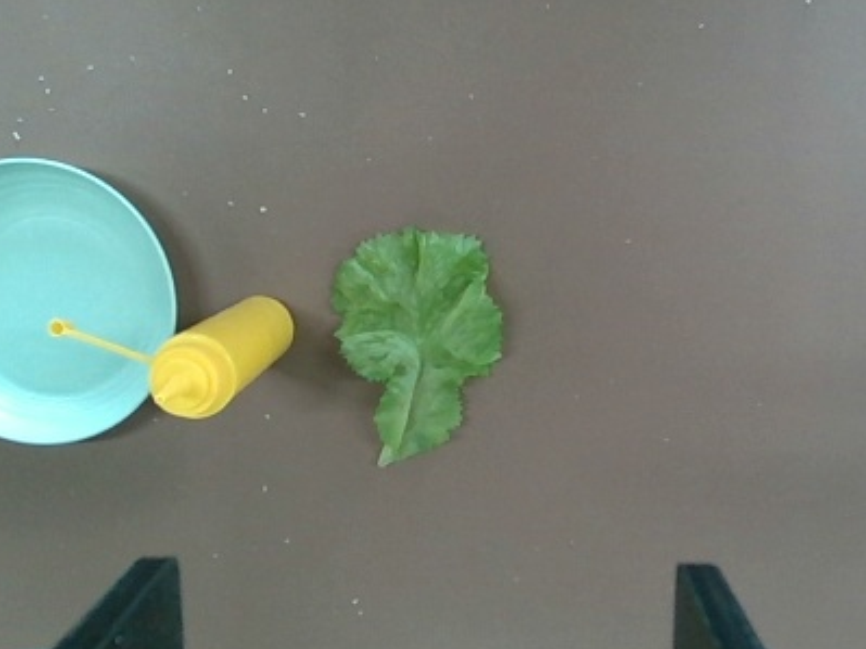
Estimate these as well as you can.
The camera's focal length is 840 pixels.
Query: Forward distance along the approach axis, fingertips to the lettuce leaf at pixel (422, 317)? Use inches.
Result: Estimated 16.4 inches.
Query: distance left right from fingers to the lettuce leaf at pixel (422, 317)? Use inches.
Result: I'd say 1.3 inches to the left.
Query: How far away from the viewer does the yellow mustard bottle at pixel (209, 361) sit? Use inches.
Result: Approximately 17.8 inches.
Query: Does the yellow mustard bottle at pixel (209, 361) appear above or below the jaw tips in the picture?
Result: The yellow mustard bottle at pixel (209, 361) appears above the jaw tips in the picture.
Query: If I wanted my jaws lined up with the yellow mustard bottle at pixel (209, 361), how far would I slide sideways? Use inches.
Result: Just about 5.5 inches to the left.
